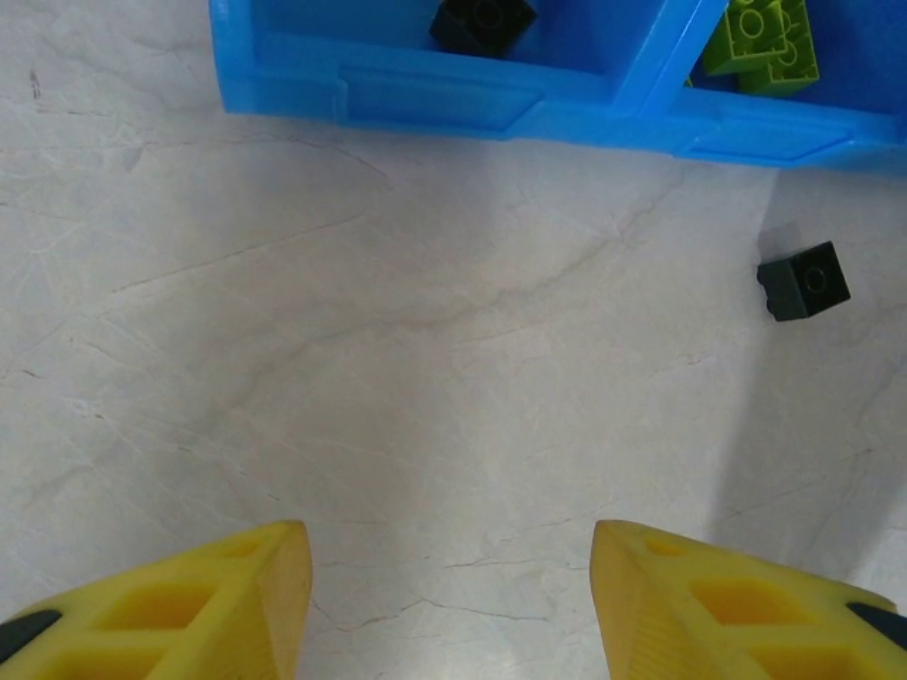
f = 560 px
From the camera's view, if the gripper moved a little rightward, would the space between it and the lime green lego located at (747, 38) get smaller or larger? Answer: smaller
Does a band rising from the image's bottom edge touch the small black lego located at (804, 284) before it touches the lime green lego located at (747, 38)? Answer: yes
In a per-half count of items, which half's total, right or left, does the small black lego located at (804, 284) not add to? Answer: left
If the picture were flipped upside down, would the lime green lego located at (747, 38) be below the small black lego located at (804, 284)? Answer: yes
